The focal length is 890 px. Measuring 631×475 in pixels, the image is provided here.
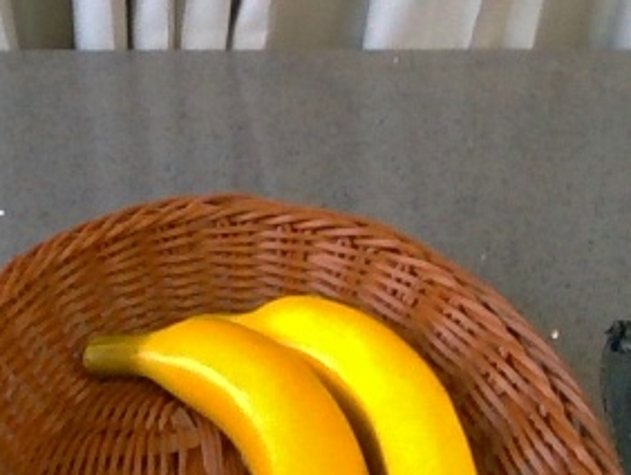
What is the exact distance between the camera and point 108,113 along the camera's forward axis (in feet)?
1.894

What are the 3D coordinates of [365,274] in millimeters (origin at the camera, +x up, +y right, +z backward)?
(-15, 20, -393)

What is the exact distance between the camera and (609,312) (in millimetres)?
472

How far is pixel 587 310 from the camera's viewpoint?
0.473m

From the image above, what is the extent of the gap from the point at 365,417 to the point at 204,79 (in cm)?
35.4

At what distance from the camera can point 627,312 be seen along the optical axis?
47.4cm

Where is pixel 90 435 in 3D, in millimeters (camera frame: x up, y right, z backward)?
(-80, -91, -358)

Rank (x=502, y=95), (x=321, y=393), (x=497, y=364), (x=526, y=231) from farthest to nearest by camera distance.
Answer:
(x=502, y=95)
(x=526, y=231)
(x=497, y=364)
(x=321, y=393)

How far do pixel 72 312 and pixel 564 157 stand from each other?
33.7 cm

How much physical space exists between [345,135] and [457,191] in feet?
0.271

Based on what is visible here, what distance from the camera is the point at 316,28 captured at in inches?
26.42

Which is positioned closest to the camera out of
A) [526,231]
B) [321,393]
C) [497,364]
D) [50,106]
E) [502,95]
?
[321,393]

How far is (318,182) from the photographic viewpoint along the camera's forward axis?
53.7 centimetres

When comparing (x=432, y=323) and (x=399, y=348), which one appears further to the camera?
(x=432, y=323)

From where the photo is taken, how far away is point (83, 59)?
24.99 inches

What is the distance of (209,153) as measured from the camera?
55.1 centimetres

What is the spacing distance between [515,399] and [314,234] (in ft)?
0.343

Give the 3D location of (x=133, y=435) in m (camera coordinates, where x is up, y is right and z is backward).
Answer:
(-0.079, -0.073, -0.359)

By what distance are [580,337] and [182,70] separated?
32.6cm

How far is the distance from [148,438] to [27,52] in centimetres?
38.4

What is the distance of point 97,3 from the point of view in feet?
2.024

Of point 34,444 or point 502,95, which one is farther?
point 502,95
